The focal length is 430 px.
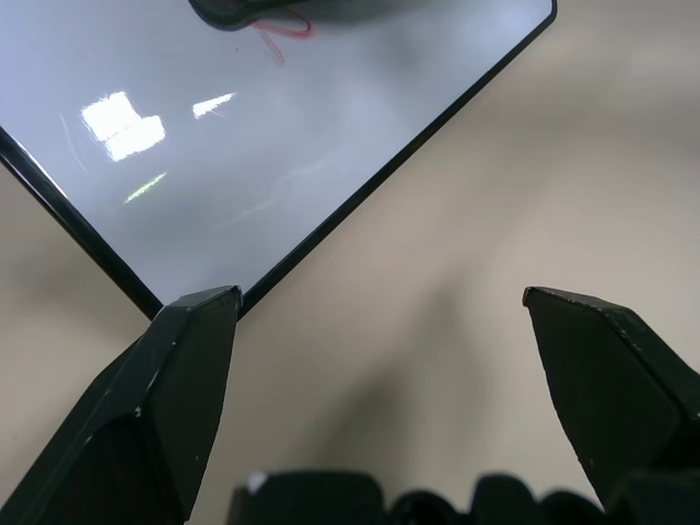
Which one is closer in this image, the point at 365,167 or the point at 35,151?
the point at 35,151

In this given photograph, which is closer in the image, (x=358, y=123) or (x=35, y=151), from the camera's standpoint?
(x=35, y=151)

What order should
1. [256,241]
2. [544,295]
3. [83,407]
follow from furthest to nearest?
[256,241] → [544,295] → [83,407]

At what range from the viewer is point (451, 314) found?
0.147 metres

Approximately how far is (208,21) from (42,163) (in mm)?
64

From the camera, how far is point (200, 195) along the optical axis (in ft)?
0.412

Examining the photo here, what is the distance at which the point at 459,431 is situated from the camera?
126mm

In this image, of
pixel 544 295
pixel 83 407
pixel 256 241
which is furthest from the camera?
pixel 256 241

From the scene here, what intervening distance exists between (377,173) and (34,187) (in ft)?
0.361

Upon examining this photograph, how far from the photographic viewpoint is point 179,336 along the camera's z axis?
2.72 inches

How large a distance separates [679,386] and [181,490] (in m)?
0.076

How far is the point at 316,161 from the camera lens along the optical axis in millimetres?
150

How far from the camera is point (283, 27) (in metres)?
0.145

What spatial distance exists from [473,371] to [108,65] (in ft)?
0.444

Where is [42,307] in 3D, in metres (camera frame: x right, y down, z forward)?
(-0.094, 0.013, 0.131)

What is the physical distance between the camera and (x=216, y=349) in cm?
8.6

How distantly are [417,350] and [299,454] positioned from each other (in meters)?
0.048

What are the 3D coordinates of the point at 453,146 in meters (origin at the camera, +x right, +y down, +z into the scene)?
(0.047, -0.054, 0.195)

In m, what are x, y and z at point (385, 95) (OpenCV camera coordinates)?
(0.014, -0.067, 0.172)

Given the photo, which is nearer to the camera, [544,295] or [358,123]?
[544,295]

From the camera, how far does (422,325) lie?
0.144 meters

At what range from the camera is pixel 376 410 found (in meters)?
0.127

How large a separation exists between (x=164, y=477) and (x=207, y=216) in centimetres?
7.9
